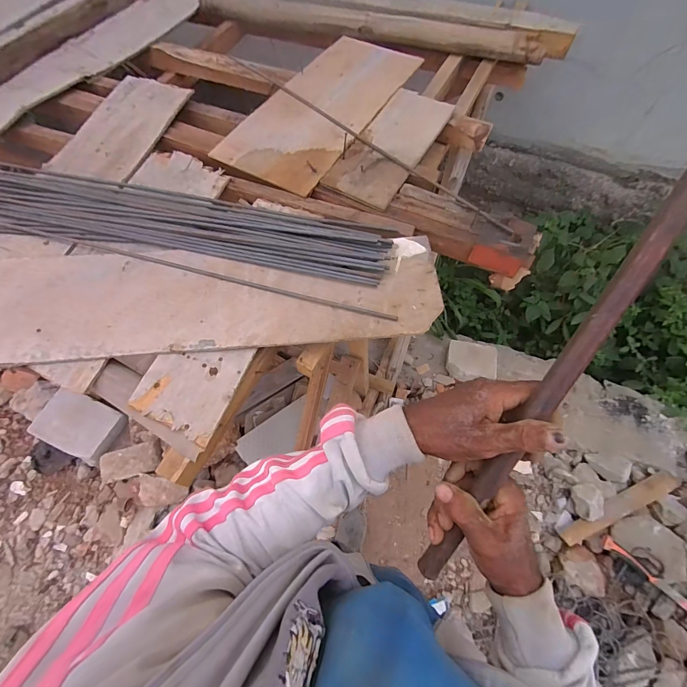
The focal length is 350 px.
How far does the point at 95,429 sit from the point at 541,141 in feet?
7.291

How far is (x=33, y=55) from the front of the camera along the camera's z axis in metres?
0.983

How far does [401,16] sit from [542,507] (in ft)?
5.873

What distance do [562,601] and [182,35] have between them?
2.208m

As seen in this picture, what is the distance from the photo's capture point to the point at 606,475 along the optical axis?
4.535 ft

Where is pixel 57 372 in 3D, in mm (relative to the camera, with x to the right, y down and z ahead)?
(-466, 47, 573)

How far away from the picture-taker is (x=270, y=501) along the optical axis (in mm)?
328

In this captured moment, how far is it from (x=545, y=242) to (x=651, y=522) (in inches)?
43.97

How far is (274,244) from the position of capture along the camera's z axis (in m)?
0.649

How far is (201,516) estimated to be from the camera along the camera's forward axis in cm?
33.6

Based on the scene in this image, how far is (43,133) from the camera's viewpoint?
901 millimetres

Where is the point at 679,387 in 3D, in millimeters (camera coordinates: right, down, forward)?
(1610, 213, 1684)

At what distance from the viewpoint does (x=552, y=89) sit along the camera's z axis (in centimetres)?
146.6

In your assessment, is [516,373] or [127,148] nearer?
[127,148]

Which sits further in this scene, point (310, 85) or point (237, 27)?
point (237, 27)

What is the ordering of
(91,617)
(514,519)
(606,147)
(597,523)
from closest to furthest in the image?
(91,617), (514,519), (597,523), (606,147)

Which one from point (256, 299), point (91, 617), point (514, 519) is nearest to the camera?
point (91, 617)

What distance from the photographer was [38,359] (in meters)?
0.580

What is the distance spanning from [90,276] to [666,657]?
1933 millimetres

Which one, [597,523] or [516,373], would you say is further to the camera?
[516,373]

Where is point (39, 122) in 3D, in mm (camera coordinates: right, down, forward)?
(-771, -561, 894)

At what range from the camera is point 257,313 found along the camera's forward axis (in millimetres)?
595

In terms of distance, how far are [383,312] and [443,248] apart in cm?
20.9
